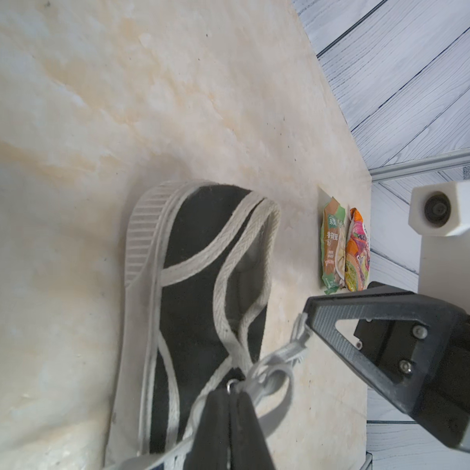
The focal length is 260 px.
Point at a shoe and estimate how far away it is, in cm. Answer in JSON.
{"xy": [202, 227], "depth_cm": 13.0}
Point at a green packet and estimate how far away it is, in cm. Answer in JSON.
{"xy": [335, 214], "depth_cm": 45.9}
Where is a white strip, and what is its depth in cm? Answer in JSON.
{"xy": [184, 270], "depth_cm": 12.5}
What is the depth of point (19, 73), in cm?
12.5
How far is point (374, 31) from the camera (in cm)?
42.6
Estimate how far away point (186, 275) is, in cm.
12.5
